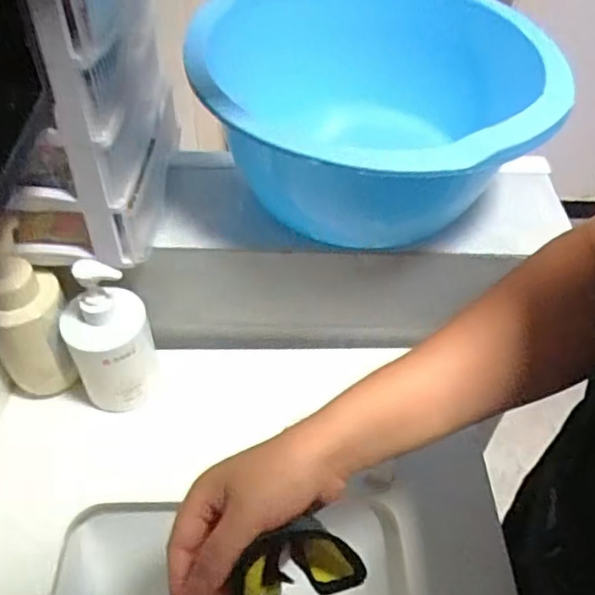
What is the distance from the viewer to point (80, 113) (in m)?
0.455

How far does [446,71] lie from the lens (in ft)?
2.612

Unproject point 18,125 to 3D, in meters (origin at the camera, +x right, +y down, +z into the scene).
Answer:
(-0.212, -0.131, 0.465)

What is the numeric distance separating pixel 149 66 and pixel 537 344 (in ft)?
1.456

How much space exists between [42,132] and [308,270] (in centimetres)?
27.1

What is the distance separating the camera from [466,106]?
0.818 meters

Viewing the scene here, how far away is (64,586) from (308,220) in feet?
1.378

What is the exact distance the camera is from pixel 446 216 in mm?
579

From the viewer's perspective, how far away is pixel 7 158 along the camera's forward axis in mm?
490

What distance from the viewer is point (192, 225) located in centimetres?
61.1

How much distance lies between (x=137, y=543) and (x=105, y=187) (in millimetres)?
352

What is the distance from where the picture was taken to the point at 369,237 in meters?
0.580

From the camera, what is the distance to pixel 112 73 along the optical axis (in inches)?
18.72

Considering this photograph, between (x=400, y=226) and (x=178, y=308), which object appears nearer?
(x=400, y=226)

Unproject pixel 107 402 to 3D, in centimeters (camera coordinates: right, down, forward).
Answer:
(-19.2, 10.6, 61.8)

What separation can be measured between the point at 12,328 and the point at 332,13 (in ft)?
1.566

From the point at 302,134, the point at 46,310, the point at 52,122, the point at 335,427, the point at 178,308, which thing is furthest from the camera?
the point at 302,134

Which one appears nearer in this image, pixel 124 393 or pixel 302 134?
pixel 124 393

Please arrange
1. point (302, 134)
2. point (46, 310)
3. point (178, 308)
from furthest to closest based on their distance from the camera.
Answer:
point (302, 134)
point (178, 308)
point (46, 310)

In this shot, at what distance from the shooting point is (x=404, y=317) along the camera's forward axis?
2.201 feet

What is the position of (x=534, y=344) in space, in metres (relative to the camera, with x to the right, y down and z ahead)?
(0.157, 0.031, 0.406)

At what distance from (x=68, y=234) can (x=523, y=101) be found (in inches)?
25.31
